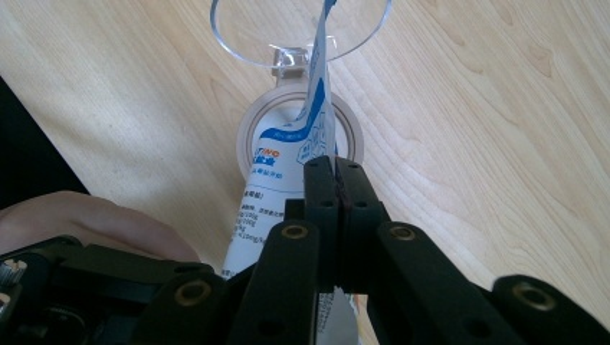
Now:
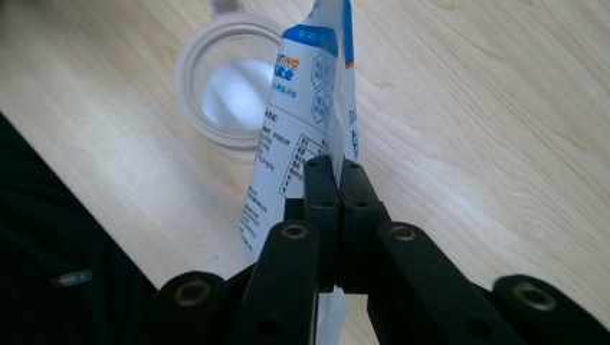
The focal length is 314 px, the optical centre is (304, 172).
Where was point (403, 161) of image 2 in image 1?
[419, 212]
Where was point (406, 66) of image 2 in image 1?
[432, 123]
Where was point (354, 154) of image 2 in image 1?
hidden
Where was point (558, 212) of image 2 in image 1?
[547, 270]
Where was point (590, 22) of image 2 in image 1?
[597, 100]
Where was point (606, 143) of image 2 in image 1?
[595, 212]
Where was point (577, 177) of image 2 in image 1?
[567, 240]
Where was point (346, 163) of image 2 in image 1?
on the gripper
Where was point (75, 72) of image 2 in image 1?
[114, 91]
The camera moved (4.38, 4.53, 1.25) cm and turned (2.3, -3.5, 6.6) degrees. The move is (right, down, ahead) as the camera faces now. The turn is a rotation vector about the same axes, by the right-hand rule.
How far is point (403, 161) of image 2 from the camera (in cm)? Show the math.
Same point in image 1: (419, 212)
Lens distortion: small
Without the rotation = (419, 212) rotated by (-2.3, 3.5, -6.6) degrees = (447, 211)
Parallax in y = 211 − 161 = 50 px
Pixels from centre = 211 − 172 = 39 px
Depth = (focal length × move down − pixels from centre × move ahead) ÷ parallax = (314 × 4.53 − 39 × 1.25) ÷ 50 = (1422.42 − 48.75) ÷ 50 = 1373.67 ÷ 50 = 27.5 cm
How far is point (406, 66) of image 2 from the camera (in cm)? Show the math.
Same point in image 1: (432, 123)
Lens distortion: small
Without the rotation = (432, 123) rotated by (-2.3, 3.5, -6.6) degrees = (448, 119)
Parallax in y = 119 − 66 = 53 px
Pixels from centre = 119 − 172 = -53 px
Depth = (focal length × move down − pixels from centre × move ahead) ÷ parallax = (314 × 4.53 − (-53) × 1.25) ÷ 53 = (1422.42 − (-66.25)) ÷ 53 = 1488.67 ÷ 53 = 28.1 cm
